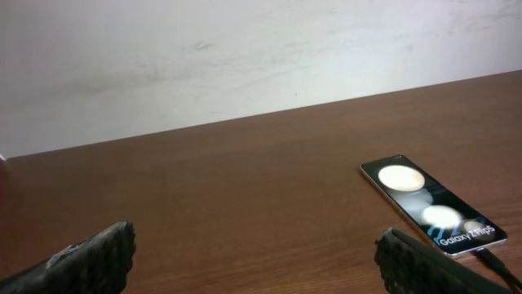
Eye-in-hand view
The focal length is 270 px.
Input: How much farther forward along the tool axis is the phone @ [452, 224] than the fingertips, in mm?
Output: About 148 mm.
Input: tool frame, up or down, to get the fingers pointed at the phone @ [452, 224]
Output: You'd move down.
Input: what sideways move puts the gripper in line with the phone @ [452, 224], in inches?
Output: About 8.1 in right, I think.
